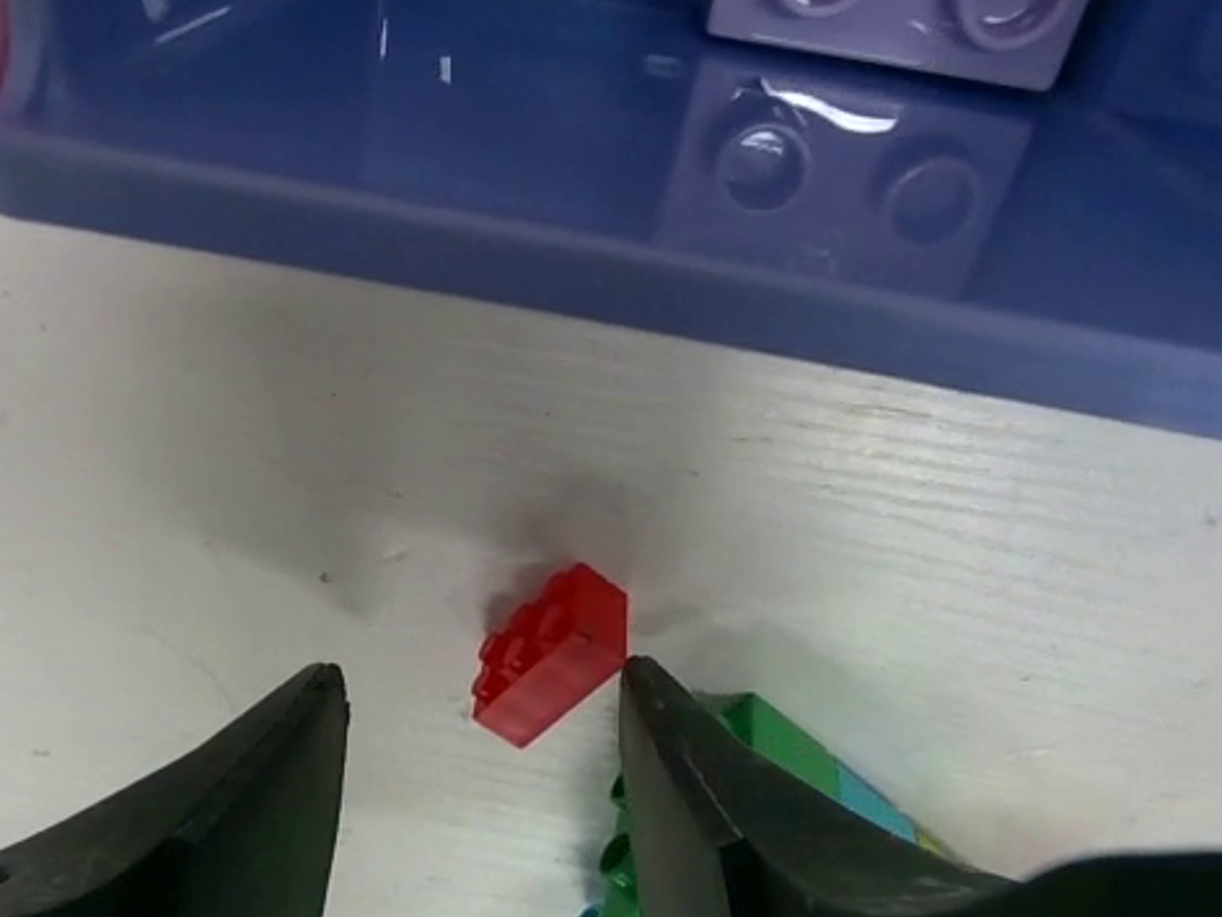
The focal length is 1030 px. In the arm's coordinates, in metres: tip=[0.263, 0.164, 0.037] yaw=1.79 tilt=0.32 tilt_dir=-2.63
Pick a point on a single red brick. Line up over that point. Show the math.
Single red brick: at (552, 651)
Spot straight below the gripper: (490, 640)
Gap right in the image ≈ 0.010 m
Gap up in the image ≈ 0.005 m
Image right, in the arm's axes = (cos(yaw), sin(yaw)) = (cos(1.79), sin(1.79)) = (-0.217, 0.976)
Image up, in the arm's axes = (-sin(yaw), cos(yaw)) = (-0.976, -0.217)
Move = gap right × image right + gap up × image up = 0.010 × (-0.217, 0.976) + 0.005 × (-0.976, -0.217) = (-0.007, 0.009) m
Goal = tip + move = (0.263, 0.164) + (-0.007, 0.009) = (0.256, 0.173) m
Length of the move = √((-0.007)² + 0.009²) = 0.011 m
Lined up before moving (within 0.02 m)? 0.011 < 0.02, so yes
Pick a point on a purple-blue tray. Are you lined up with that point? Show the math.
Purple-blue tray: at (462, 205)
Spot straight below the gripper: (490, 640)
Gap right in the image ≈ 0.010 m (as if seen from straight overhead; perspective puts the point's pixel left of the landing spot)
Gap up in the image ≈ 0.084 m
Image right, in the arm's axes = (cos(yaw), sin(yaw)) = (cos(1.79), sin(1.79)) = (-0.217, 0.976)
Image up, in the arm's axes = (-sin(yaw), cos(yaw)) = (-0.976, -0.217)
Move = gap right × image right + gap up × image up = 0.010 × (-0.217, 0.976) + 0.084 × (-0.976, -0.217) = (-0.084, -0.008) m
Goal = tip + move = (0.263, 0.164) + (-0.084, -0.008) = (0.179, 0.156) m
Length of the move = √((-0.084)² + (-0.008)²) = 0.084 m
Lined up (within 0.02 m)? 0.084 ≥ 0.02, so no
